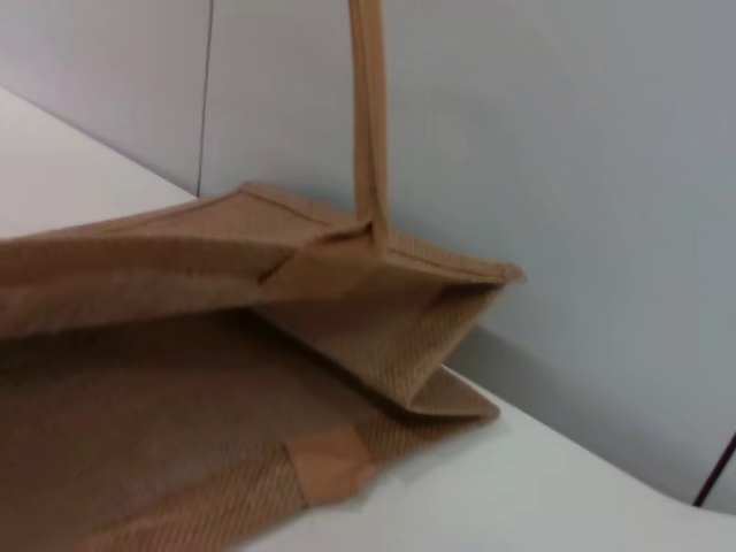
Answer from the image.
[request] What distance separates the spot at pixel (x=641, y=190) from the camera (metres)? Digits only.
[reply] 0.350
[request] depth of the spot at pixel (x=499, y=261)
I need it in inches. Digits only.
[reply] 16.2
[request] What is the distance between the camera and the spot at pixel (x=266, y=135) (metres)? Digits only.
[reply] 0.491
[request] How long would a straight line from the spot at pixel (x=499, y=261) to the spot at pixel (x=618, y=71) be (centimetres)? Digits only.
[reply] 12.4
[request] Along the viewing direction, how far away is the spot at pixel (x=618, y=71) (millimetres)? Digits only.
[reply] 339
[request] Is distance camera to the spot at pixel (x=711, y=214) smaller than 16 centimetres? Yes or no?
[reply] no
